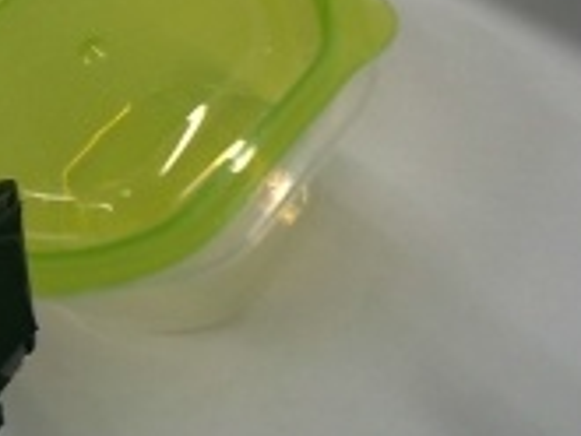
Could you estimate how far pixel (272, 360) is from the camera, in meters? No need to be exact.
That's 0.18 meters.

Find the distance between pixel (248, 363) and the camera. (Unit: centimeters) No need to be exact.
18 centimeters, roughly.

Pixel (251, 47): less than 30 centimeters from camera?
Yep

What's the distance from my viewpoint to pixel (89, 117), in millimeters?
Somewhere near 151 millimeters.

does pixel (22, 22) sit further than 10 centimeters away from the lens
Yep

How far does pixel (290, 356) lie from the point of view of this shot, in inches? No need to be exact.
Roughly 7 inches from the viewpoint.

